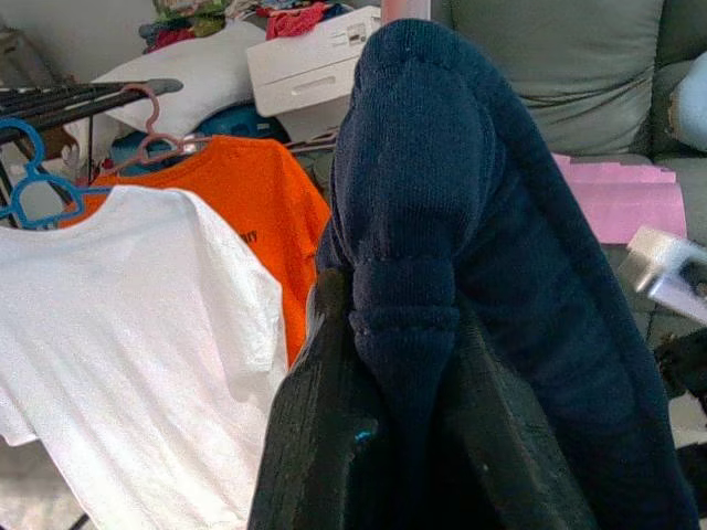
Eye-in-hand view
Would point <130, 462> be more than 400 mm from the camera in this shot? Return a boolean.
True
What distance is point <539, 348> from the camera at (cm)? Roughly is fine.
Roughly 11 cm
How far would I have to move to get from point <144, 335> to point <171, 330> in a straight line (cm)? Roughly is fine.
Roughly 4 cm
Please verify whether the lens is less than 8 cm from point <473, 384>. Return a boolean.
True
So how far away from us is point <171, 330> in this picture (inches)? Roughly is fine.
Roughly 28 in
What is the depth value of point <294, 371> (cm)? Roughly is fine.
Roughly 7 cm
